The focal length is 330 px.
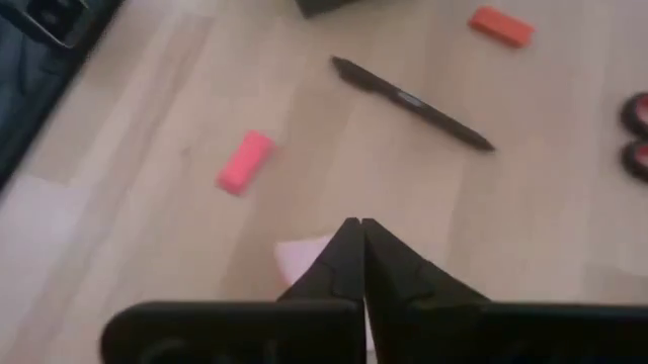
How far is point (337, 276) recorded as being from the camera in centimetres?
6.5

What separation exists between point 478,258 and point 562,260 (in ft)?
0.19

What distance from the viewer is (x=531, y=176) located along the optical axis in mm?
243

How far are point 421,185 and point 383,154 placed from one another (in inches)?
1.45

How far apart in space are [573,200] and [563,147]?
0.04 metres

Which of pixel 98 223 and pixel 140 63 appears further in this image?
pixel 140 63

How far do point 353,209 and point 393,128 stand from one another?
7.2 centimetres

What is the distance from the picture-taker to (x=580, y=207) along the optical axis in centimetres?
23.6

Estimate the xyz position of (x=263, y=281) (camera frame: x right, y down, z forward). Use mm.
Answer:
(-40, 68, 224)

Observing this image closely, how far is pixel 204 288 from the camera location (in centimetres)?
22.4

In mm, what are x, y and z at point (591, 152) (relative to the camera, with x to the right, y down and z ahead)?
(206, -23, 248)

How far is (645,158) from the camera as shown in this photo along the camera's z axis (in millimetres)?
243

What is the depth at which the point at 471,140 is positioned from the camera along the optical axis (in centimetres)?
24.8

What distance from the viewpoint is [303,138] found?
25.5 cm

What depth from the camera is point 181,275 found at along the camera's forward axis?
0.743ft

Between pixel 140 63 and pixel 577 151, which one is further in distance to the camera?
pixel 140 63

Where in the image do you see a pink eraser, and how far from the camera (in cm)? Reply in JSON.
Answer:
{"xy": [244, 160], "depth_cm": 24.4}
